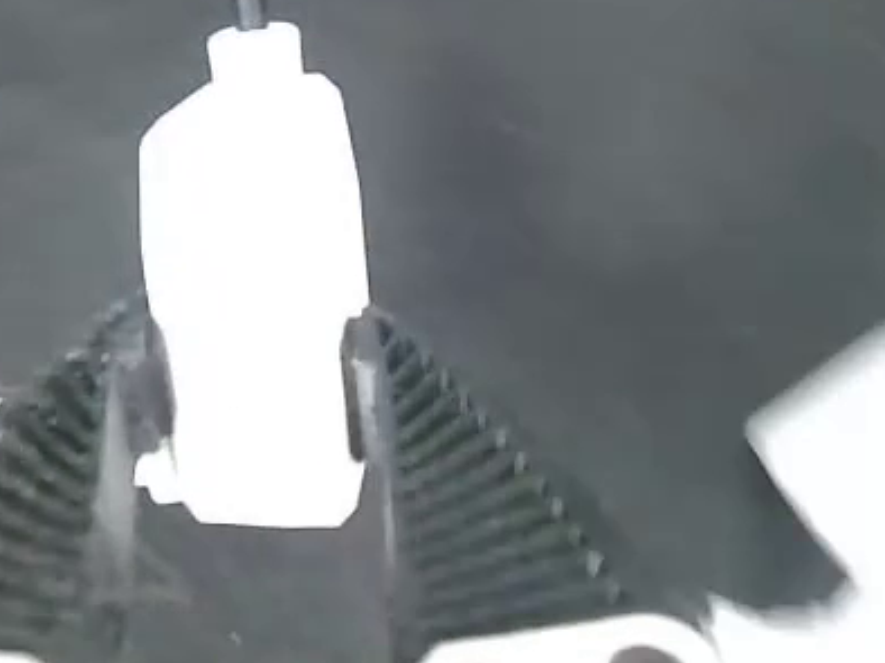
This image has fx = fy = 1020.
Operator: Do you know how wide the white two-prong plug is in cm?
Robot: 2.9
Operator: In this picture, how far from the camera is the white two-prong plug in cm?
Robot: 12.9
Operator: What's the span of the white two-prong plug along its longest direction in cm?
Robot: 6.3
